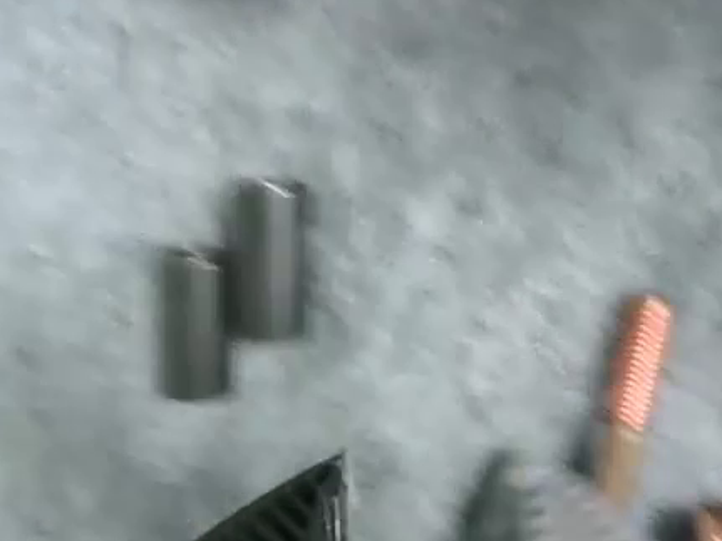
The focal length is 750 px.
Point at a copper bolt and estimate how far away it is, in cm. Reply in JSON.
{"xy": [649, 315], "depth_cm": 15.8}
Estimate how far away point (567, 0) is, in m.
0.149
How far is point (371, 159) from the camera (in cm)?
16.7
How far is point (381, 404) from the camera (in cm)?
18.4
